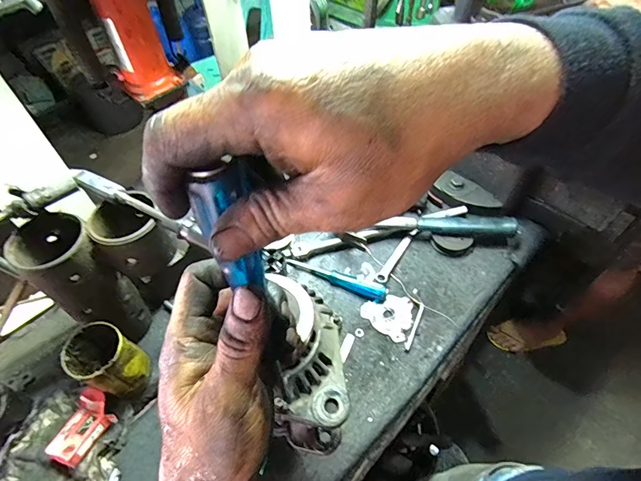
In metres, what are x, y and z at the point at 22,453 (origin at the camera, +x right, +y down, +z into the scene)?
(-0.398, 0.284, 0.507)

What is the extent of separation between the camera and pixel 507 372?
1387 millimetres

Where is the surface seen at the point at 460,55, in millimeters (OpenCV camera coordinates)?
(51, -67, 138)

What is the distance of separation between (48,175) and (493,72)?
76.9 centimetres

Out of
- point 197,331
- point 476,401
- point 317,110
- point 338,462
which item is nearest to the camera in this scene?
point 317,110

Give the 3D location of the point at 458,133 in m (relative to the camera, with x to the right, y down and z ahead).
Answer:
(0.051, -0.040, 0.141)

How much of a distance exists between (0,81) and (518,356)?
1638 millimetres

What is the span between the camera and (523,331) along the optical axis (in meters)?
1.445

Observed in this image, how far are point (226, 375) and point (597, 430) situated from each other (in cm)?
156.9

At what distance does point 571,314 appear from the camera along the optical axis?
1.486m

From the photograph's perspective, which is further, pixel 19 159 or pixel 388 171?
pixel 19 159

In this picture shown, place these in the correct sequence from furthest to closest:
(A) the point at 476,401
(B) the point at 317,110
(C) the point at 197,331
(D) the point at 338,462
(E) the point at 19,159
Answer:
(A) the point at 476,401
(E) the point at 19,159
(D) the point at 338,462
(C) the point at 197,331
(B) the point at 317,110

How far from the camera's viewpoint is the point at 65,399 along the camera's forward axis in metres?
0.566

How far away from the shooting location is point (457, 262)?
69.9 cm

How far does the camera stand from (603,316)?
1469mm

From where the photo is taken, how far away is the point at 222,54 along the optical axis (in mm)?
1128

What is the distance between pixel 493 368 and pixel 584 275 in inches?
22.06

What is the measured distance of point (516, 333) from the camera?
143.8 centimetres

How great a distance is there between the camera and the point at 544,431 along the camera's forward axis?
1.266 m

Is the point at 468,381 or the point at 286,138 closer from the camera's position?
the point at 286,138

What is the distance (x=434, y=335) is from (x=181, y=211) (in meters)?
0.543

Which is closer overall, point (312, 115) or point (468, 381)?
point (312, 115)

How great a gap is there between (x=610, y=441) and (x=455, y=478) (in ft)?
3.482
